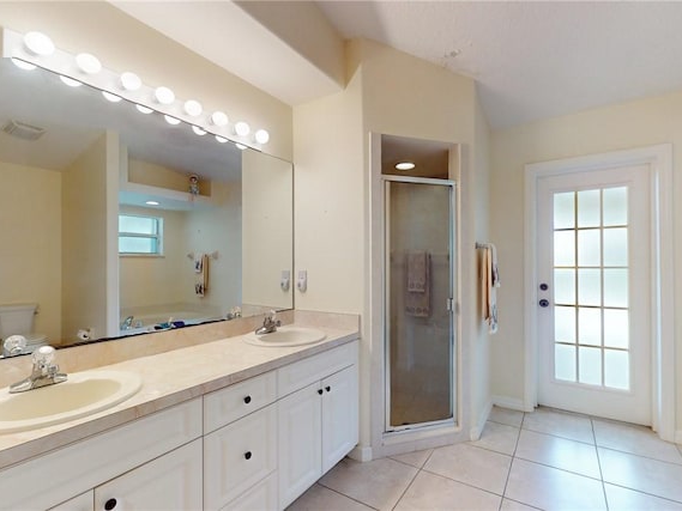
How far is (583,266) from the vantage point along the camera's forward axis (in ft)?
8.90

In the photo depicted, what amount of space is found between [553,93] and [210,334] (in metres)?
2.85

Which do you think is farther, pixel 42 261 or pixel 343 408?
pixel 343 408

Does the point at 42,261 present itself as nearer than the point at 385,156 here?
Yes

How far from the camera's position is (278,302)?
7.45 feet

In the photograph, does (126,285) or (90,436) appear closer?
(90,436)

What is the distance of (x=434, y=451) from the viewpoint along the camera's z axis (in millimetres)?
2166

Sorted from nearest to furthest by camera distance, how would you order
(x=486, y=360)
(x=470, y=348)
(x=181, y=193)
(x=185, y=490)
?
(x=185, y=490) < (x=181, y=193) < (x=470, y=348) < (x=486, y=360)

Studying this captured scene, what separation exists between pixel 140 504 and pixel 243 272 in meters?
1.28

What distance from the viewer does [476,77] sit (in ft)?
7.46

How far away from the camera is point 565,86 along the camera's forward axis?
2309mm

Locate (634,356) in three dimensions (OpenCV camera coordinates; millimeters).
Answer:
(2245, 770, 2525)

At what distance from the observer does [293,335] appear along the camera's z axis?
2.07 metres

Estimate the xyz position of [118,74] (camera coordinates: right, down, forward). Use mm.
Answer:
(-993, -805, 1444)

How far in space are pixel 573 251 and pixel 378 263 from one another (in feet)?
5.97

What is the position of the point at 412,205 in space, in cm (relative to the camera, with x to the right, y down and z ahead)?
(51, -36, 235)

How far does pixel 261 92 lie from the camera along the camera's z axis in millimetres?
2136

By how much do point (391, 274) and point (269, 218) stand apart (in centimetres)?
94

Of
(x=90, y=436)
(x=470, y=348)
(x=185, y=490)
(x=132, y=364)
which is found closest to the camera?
(x=90, y=436)

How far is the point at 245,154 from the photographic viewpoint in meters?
2.07

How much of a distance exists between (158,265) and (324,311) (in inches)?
41.0

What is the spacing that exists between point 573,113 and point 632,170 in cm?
62

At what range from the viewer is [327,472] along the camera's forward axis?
74.4 inches
